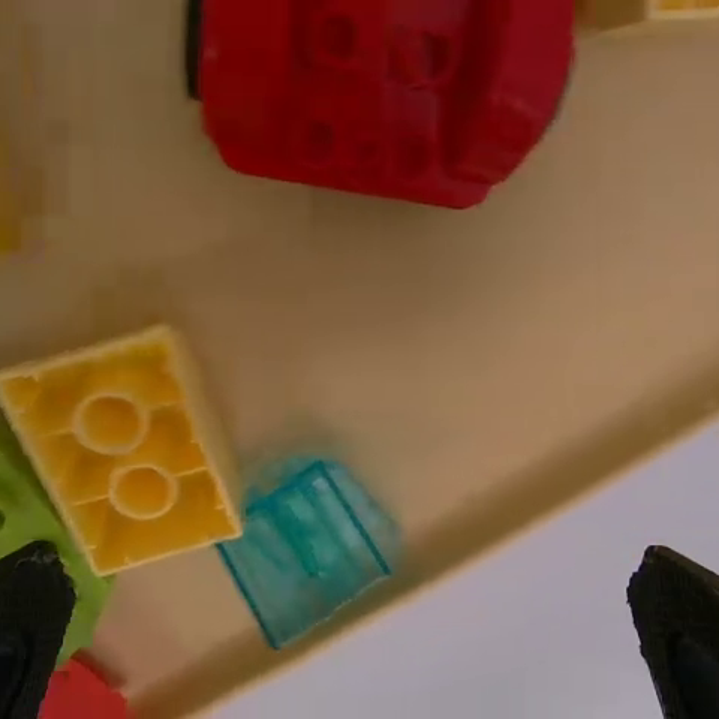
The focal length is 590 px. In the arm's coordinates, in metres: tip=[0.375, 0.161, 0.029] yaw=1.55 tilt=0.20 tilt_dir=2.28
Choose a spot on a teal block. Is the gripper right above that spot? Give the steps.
Teal block: pixel (309, 550)
Spot straight below the gripper: (321, 462)
Offset right in the image ≈ -0.004 m
Offset up in the image ≈ -0.019 m
Image right, in the arm's axes = (cos(yaw), sin(yaw)) = (cos(1.55), sin(1.55)) = (0.021, 1.000)
Image up, in the arm's axes = (-sin(yaw), cos(yaw)) = (-1.000, 0.021)
Move = offset right × image right + offset up × image up = -0.004 × (0.021, 1.000) + (-0.019) × (-1.000, 0.021) = (0.019, -0.004) m
Goal = tip + move = (0.375, 0.161) + (0.019, -0.004) = (0.394, 0.157) m
Distance to move = √(0.019² + (-0.004)²) = 0.019 m
Lined up (within 0.02 m)? 0.019 < 0.02, so yes
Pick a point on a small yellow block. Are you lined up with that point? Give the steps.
Small yellow block: pixel (116, 441)
Spot straight below the gripper: (321, 462)
Offset right in the image ≈ -0.040 m
Offset up in the image ≈ 0.014 m
Image right, in the arm's axes = (cos(yaw), sin(yaw)) = (cos(1.55), sin(1.55)) = (0.021, 1.000)
Image up, in the arm's axes = (-sin(yaw), cos(yaw)) = (-1.000, 0.021)
Move = offset right × image right + offset up × image up = -0.040 × (0.021, 1.000) + 0.014 × (-1.000, 0.021) = (-0.015, -0.040) m
Goal = tip + move = (0.375, 0.161) + (-0.015, -0.040) = (0.360, 0.121) m
Distance to move = √((-0.015)² + (-0.040)²) = 0.043 m
Lined up (within 0.02 m)? 0.043 ≥ 0.02, so no
